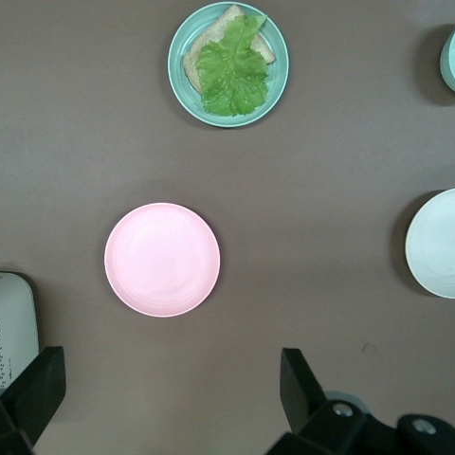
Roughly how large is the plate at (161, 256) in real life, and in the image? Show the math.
True span ~ 19.9 cm
Opposite edges: (104, 260), (219, 260)
Apparent span = 219 - 104 = 115 px
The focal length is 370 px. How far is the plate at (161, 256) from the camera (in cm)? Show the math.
Depth = focal length * true span / apparent span = 370 * 19.9 / 115 = 64.0 cm
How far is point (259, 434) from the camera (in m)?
0.699
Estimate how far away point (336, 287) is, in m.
0.671
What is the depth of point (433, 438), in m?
0.091
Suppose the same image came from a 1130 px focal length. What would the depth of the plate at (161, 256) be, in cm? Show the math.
Depth = focal length * true span / apparent span = 1130 * 19.9 / 115 = 195.5 cm
